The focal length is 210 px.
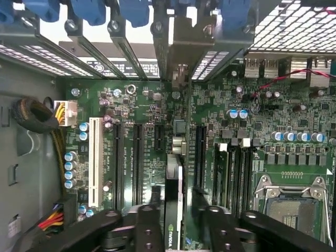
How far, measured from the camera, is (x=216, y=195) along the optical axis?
20.9 cm

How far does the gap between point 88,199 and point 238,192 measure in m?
0.151

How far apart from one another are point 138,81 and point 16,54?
10.2 centimetres

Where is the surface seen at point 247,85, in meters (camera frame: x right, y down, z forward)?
(0.078, -0.042, 0.203)

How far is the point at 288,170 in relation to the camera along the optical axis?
8.19 inches

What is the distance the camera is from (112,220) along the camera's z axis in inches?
3.59

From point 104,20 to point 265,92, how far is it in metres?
0.168

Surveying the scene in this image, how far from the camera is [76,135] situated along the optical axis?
0.206 m

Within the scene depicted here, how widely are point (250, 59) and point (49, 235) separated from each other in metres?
0.234

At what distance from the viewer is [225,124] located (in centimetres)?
20.6

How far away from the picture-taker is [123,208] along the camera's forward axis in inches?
8.23

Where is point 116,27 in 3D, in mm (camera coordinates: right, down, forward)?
(-24, -47, 95)

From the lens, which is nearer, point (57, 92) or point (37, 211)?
point (37, 211)

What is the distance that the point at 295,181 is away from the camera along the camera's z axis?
20.8cm

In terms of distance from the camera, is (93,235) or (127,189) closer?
(93,235)

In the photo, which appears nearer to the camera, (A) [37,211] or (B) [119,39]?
(B) [119,39]

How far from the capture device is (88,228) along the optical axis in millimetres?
85
